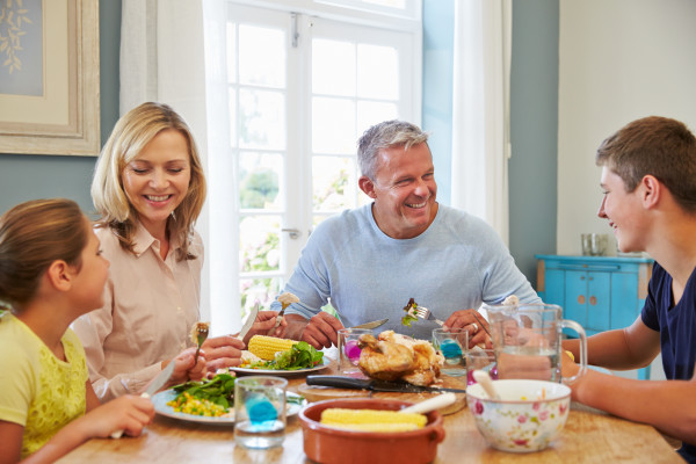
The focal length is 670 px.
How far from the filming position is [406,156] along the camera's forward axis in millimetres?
2232

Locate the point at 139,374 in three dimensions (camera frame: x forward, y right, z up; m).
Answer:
(1.49, -0.46, -0.31)

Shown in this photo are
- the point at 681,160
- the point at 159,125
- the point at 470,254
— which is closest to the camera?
the point at 681,160

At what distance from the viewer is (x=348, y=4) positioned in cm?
396

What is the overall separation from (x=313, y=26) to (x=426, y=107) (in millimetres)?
905

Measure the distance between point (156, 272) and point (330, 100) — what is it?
2.35 m

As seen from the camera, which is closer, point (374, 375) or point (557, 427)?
point (557, 427)

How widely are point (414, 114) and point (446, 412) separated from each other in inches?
127

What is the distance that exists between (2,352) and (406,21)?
3527mm

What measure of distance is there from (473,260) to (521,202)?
2350 mm

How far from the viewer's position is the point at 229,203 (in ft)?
10.4

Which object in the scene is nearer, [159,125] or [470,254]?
[159,125]

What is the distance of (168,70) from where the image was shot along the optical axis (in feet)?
9.77

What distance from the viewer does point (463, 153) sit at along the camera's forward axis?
4.05m

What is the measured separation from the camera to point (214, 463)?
1.00m

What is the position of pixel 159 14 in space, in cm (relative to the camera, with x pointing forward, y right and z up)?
(297, -83, 96)

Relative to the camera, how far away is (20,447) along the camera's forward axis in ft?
3.74

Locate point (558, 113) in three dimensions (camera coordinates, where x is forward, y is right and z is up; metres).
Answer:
(4.64, 1.45, 0.82)

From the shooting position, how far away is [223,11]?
125 inches

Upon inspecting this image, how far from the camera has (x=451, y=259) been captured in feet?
7.38

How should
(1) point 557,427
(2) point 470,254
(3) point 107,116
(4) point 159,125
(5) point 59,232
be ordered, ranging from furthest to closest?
(3) point 107,116 → (2) point 470,254 → (4) point 159,125 → (5) point 59,232 → (1) point 557,427

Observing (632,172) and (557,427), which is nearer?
(557,427)

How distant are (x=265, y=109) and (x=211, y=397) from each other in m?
2.64
